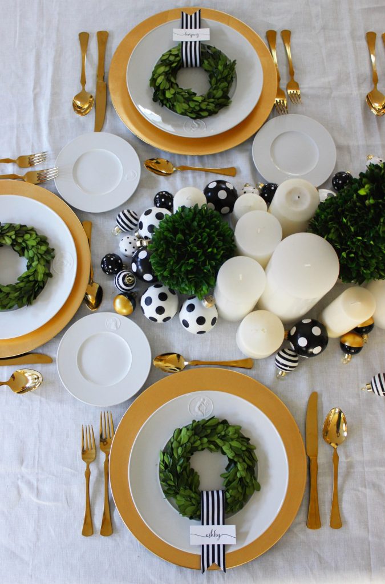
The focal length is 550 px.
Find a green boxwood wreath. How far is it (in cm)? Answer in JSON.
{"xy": [189, 478], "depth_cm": 90.0}
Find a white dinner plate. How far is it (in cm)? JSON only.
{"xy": [207, 466], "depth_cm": 92.3}
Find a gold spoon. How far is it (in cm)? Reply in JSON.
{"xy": [335, 440], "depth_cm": 96.4}
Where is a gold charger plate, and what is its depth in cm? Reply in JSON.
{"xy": [187, 387], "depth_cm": 95.9}
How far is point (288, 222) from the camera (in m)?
0.941
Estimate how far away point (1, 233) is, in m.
1.022
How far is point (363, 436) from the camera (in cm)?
97.7
